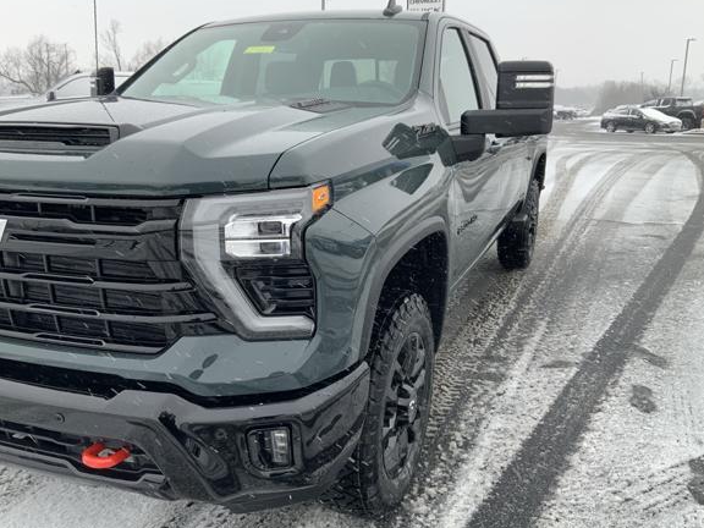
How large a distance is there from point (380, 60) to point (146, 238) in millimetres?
1840

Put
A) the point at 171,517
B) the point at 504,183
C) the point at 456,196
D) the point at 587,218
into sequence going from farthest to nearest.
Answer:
the point at 587,218
the point at 504,183
the point at 456,196
the point at 171,517

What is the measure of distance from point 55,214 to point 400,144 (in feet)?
3.94

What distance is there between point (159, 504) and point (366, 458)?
0.89 metres

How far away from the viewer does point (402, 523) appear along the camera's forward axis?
2398 millimetres

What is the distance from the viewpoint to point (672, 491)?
2577mm

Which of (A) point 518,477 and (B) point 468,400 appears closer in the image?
(A) point 518,477

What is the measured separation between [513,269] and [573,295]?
2.64 feet

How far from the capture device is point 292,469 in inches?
71.7

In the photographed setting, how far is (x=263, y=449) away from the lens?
1804mm

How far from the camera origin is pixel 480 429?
305 cm

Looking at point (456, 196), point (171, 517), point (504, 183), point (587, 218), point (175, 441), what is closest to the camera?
point (175, 441)

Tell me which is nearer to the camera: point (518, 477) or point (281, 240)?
point (281, 240)

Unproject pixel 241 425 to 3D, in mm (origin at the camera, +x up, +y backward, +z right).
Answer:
(-430, -1744, -294)

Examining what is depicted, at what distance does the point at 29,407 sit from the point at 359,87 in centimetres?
196

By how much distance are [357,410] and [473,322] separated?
271 centimetres

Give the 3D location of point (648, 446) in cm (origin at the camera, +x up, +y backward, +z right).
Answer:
(-81, -291, 131)

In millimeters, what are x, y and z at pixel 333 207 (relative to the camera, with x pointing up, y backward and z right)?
(164, -1884, -55)

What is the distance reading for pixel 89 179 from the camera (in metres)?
1.75

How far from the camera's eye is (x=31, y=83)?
5562 cm

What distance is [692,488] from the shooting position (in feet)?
8.53

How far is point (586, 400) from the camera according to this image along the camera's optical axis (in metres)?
3.36

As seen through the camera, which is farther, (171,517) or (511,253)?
(511,253)
